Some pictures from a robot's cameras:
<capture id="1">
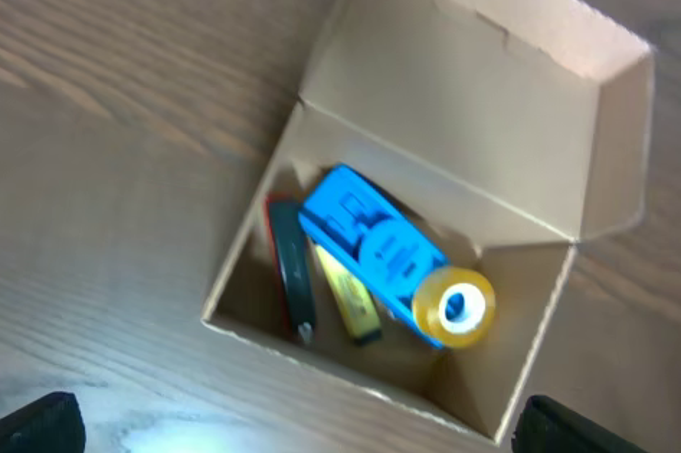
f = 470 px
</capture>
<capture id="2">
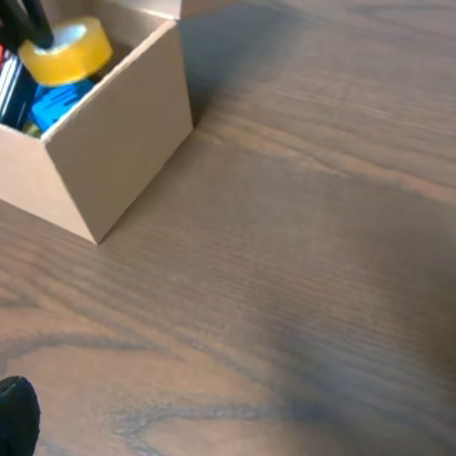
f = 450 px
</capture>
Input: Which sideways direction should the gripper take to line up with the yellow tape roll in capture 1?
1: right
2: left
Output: 1: right
